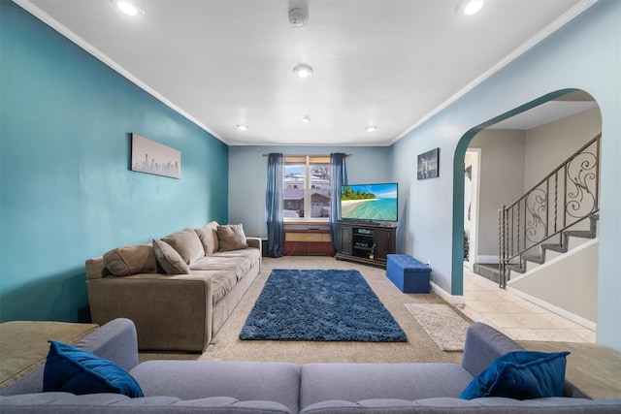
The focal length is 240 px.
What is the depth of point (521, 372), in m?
0.748
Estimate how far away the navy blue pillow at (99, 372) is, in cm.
74.1
